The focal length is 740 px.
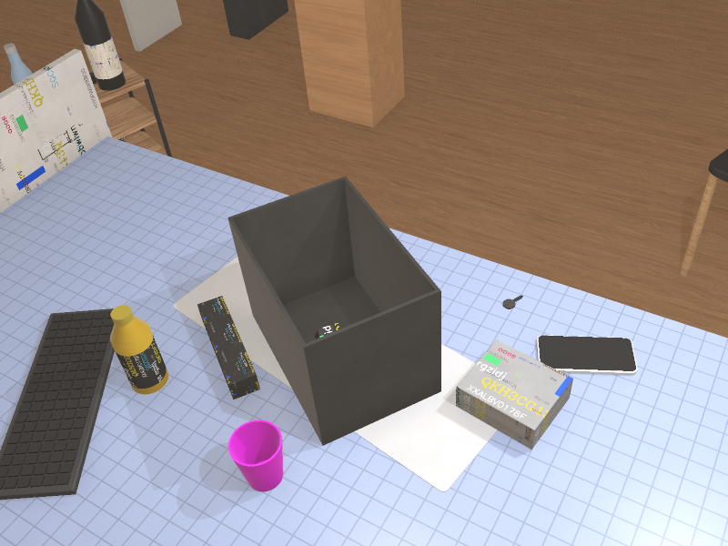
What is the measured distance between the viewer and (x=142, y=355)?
1125 mm

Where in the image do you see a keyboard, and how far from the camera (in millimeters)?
(57, 407), 1155 millimeters

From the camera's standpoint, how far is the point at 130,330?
1.101 metres

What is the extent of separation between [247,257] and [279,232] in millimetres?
117

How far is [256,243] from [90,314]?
0.346m

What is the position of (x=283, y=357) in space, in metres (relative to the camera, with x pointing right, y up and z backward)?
(-0.122, -0.128, -1.130)

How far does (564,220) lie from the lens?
112.20 inches

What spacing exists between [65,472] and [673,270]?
2.187 m

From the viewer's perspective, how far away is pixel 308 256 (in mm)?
1255

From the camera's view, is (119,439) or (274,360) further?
(274,360)

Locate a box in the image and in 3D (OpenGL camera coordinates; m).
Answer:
[228,348], at (-0.216, -0.120, -1.187)

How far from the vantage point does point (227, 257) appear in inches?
55.36

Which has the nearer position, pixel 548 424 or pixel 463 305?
pixel 548 424

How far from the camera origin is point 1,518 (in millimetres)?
1042

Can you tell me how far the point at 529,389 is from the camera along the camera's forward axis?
107.3 cm

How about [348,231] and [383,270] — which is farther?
[348,231]

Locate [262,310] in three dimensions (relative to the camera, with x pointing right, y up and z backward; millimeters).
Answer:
(-158, -59, -1156)

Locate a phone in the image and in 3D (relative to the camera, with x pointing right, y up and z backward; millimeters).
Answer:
[587, 354], at (350, -128, -1165)

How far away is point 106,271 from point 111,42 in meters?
1.185

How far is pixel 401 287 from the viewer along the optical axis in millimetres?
1118
